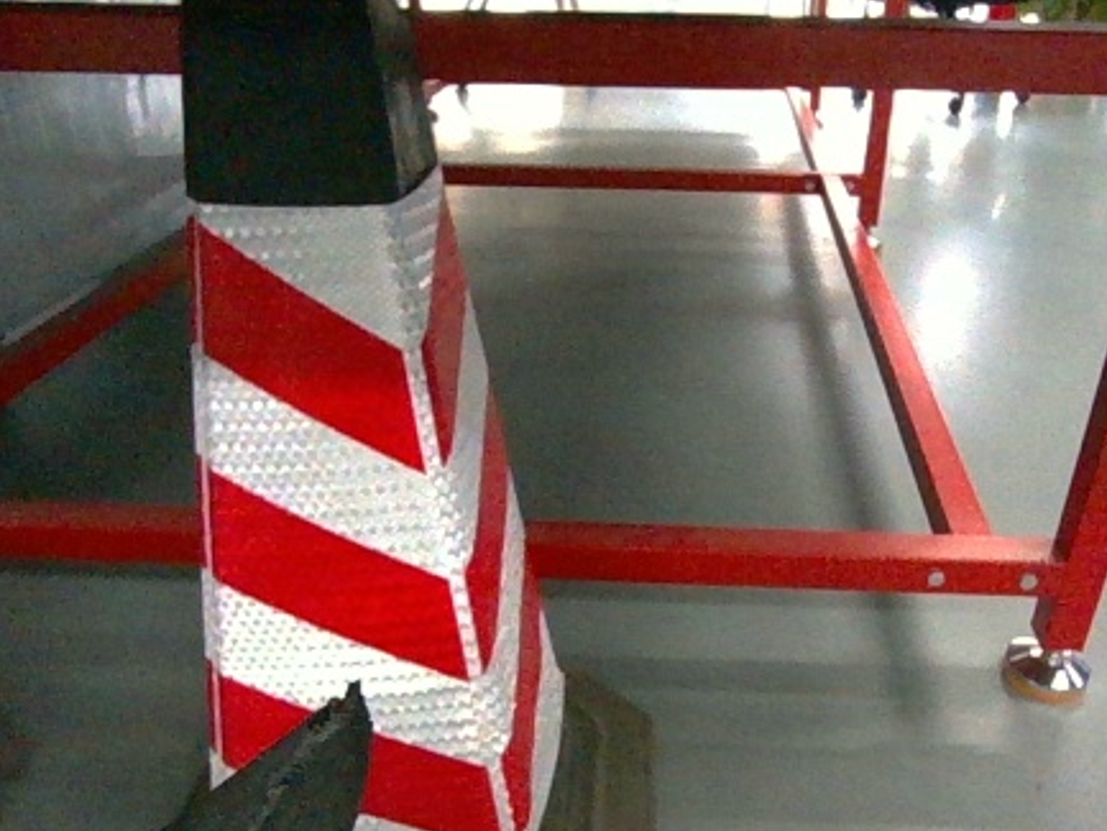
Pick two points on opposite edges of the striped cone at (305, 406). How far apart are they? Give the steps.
Real size ≈ 16.1 cm
Edge pixels: (195, 413), (489, 396)
Size in pixels = √((489 - 195)² + (413 - 396)²) = 294 px
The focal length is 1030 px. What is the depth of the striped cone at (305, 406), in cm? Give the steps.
Distance from the camera = focal length · real size / size in pixels = 1030 · 16.1 / 294 = 56.4 cm
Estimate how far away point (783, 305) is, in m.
1.835
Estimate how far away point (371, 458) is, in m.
0.531
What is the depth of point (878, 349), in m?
1.315
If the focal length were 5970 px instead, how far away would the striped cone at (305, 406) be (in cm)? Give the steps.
Distance from the camera = focal length · real size / size in pixels = 5970 · 16.1 / 294 = 326.9 cm
